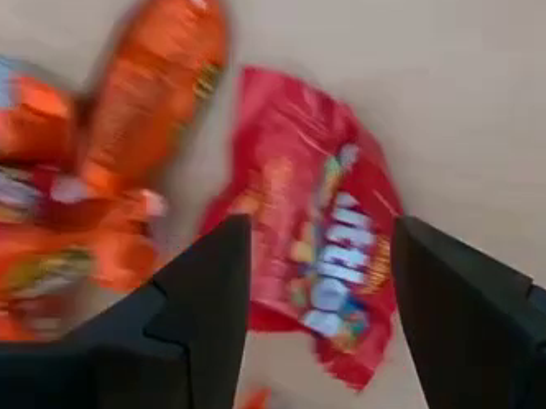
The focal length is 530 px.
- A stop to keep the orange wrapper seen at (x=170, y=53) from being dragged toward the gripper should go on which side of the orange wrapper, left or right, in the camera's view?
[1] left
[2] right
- 2
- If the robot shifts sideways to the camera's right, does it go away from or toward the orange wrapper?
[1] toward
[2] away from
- 2
